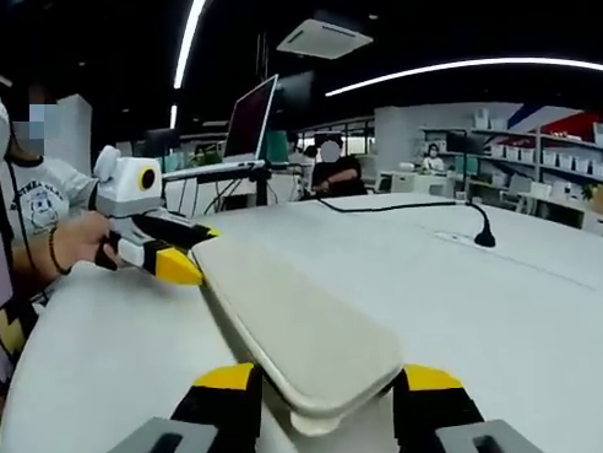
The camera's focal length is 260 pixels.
<question>Given point [256, 309] and point [539, 165], return the one closer to the camera.</question>
<answer>Point [256, 309] is closer to the camera.</answer>
<question>i need the depth for point [519, 336]</question>
<answer>4.9 in or so.</answer>
<question>What's the as-the-crow-flies distance from the case near [289, 324] to point [363, 129]?</question>
<answer>Around 239.7 in.</answer>
<question>How far is point [256, 309] away from point [188, 388]?</question>
<answer>It's about 2.4 in.</answer>
<question>Work out whether point [359, 185] or the case near [289, 324] is the more distant one.</question>
<answer>Point [359, 185] is the farther one.</answer>
